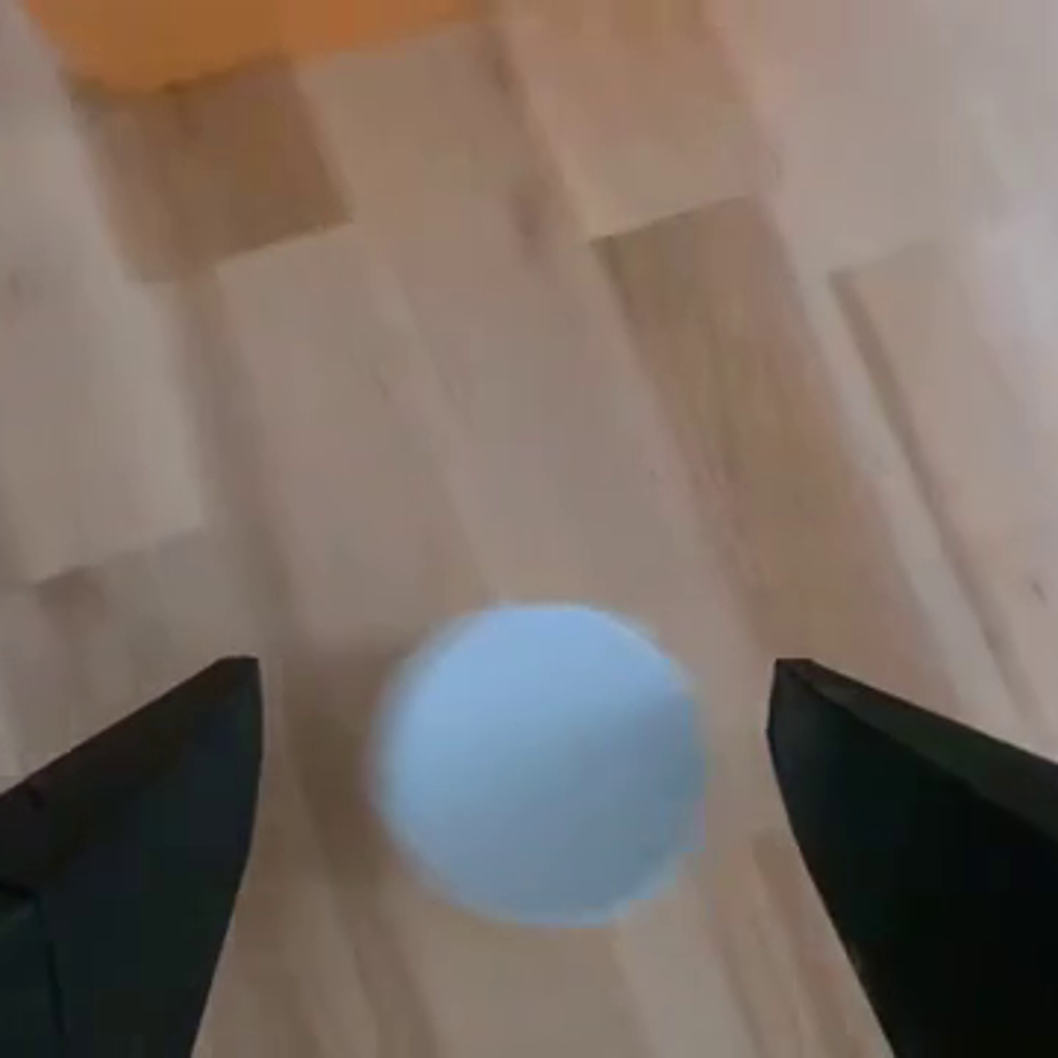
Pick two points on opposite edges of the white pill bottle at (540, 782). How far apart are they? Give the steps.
Physical span ≈ 3.6 cm
Opposite edges: (540, 603), (540, 927)
Span in the image = 927 - 603 = 324 px
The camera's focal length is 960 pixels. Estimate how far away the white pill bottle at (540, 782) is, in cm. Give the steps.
Distance = focal length · physical span / span in the image = 960 · 3.6 / 324 = 10.7 cm
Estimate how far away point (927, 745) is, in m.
0.081
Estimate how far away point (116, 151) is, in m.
0.191
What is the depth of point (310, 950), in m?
0.165
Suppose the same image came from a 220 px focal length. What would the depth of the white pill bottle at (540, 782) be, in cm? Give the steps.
Distance = focal length · physical span / span in the image = 220 · 3.6 / 324 = 2.4 cm
